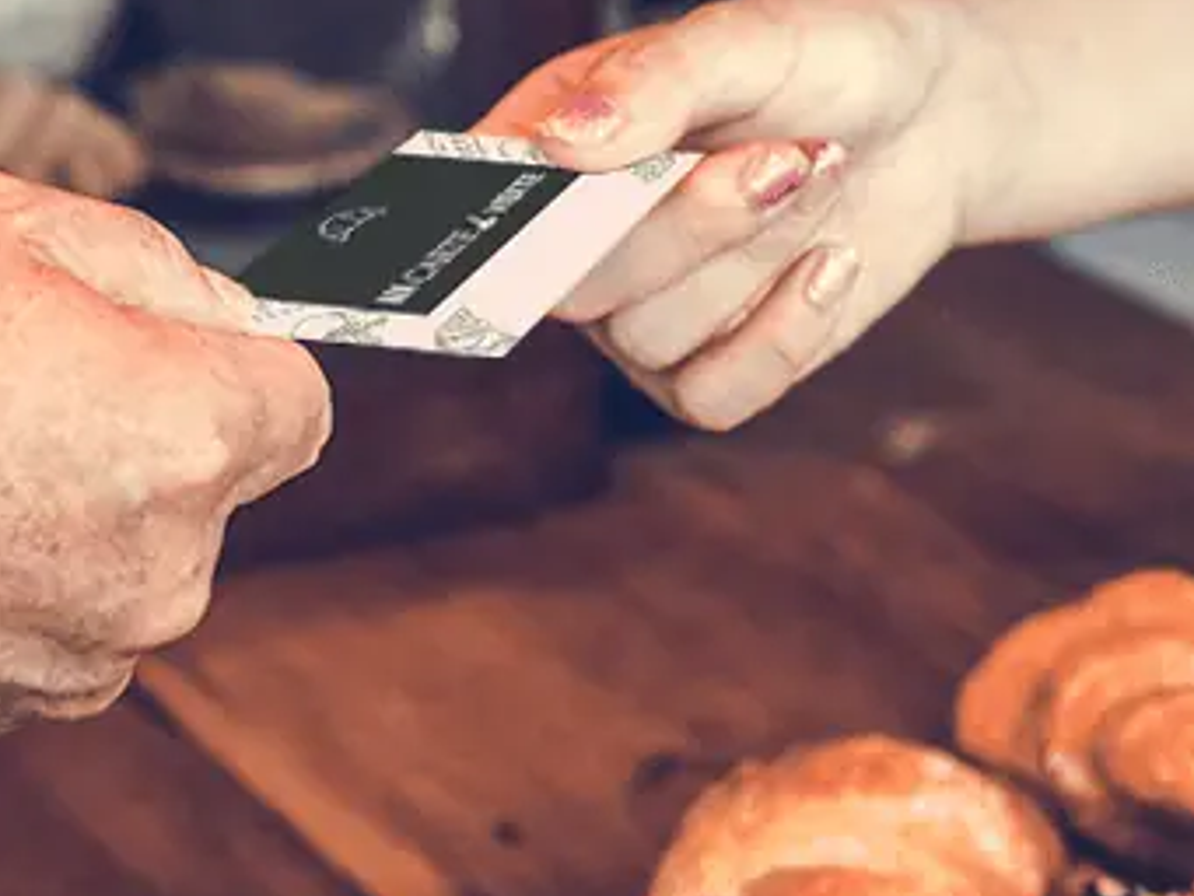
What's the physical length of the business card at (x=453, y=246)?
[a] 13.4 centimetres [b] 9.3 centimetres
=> b
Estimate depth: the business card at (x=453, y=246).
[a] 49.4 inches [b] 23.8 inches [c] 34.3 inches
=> c
